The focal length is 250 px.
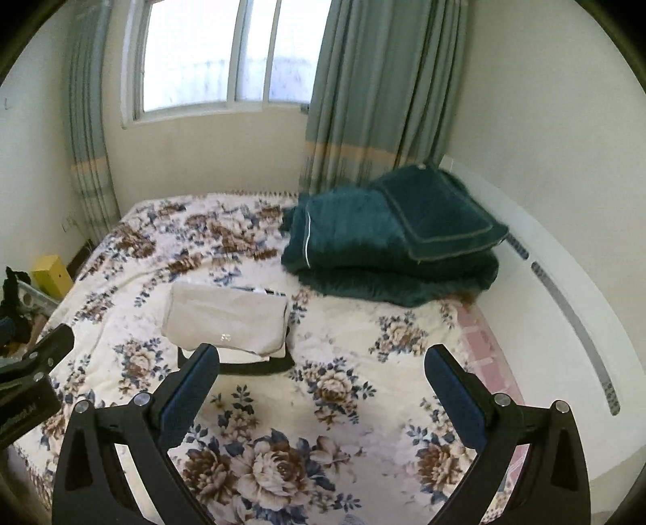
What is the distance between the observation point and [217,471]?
0.381m

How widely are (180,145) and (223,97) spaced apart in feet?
1.312

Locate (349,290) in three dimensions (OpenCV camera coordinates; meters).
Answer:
(0.096, 0.058, 0.789)

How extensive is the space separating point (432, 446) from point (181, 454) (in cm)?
61.5

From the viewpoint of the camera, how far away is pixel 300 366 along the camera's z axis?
2.056 ft

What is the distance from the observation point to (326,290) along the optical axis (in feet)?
2.619

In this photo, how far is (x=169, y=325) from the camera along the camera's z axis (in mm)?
462

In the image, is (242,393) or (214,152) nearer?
(242,393)

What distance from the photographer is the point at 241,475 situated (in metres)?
0.387

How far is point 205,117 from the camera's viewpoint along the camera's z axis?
1.123 metres

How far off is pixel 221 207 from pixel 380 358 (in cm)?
98.6

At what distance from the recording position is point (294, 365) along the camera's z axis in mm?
626

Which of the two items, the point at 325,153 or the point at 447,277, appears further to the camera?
the point at 325,153

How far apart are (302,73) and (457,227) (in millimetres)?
1256

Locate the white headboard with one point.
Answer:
[565,306]

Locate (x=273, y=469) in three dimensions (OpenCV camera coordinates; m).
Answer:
(-0.102, 0.435, 0.414)

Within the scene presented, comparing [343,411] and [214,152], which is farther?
[214,152]

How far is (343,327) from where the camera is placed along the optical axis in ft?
2.367
